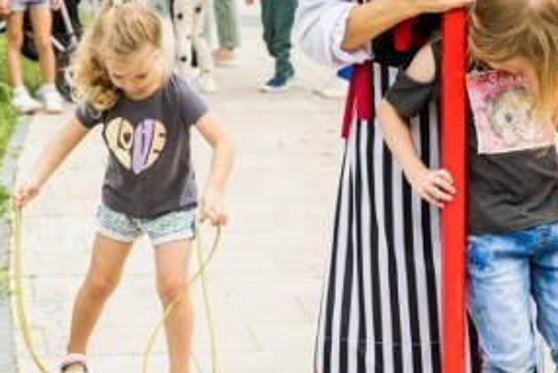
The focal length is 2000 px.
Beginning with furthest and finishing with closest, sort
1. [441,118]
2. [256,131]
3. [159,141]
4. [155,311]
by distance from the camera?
[256,131] → [155,311] → [159,141] → [441,118]

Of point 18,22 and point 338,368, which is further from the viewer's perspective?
point 18,22

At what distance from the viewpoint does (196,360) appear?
6.71 meters

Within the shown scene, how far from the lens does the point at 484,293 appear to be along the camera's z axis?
14.5 feet

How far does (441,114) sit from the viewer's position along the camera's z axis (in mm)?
4398

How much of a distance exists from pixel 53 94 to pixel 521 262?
7.59 meters

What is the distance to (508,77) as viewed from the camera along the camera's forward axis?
14.6 feet

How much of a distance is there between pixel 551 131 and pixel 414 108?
32 cm

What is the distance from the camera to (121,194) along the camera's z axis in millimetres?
5772

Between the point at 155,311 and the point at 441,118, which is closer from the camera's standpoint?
the point at 441,118

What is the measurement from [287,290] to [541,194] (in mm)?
3307

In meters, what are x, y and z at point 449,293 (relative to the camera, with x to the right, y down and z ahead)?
(0.37, 0.23, 4.31)

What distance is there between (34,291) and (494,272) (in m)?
3.52

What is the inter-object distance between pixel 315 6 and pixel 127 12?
3.75 feet

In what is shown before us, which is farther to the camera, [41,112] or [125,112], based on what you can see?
[41,112]

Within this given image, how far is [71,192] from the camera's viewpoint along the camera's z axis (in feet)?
31.3

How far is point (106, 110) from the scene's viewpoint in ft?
18.9

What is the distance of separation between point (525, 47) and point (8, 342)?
3008mm

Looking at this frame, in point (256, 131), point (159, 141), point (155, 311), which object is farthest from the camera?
point (256, 131)

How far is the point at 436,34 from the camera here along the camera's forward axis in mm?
4473

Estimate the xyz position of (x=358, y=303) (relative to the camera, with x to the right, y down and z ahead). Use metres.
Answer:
(0.18, 0.27, 4.68)

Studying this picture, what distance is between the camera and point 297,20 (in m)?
4.61

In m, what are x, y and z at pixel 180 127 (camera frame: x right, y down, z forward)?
(-0.28, -0.17, 5.73)
